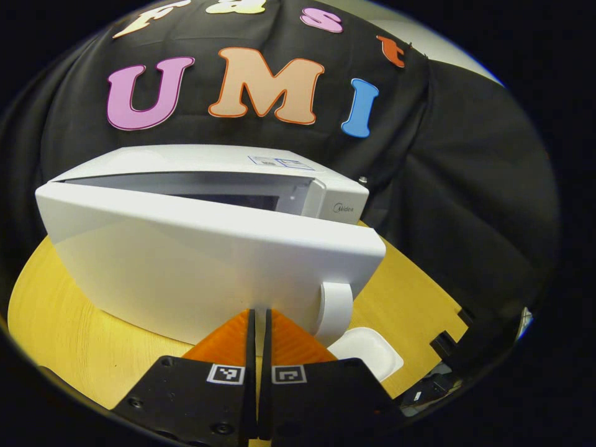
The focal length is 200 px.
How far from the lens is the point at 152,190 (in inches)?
6.21

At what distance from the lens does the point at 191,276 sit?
0.112 meters

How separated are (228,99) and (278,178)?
438 mm

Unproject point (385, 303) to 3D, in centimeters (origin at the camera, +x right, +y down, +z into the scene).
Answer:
(19.1, 18.4, 35.7)

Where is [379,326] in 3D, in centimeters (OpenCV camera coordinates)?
(15.9, 20.8, 29.8)

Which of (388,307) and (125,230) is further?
(388,307)

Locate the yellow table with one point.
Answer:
(59,322)

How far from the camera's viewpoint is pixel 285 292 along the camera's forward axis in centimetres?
12.5

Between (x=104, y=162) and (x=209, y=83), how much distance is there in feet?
1.378

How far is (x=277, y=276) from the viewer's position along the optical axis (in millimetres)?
117

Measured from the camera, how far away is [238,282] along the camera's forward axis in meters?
0.117

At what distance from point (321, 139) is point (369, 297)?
55.5 centimetres

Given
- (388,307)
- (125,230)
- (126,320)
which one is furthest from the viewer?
(388,307)

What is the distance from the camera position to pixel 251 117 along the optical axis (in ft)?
1.615

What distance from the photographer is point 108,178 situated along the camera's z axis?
124 millimetres

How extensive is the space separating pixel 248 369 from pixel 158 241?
94 mm

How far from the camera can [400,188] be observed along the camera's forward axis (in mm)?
886

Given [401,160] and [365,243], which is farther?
[401,160]
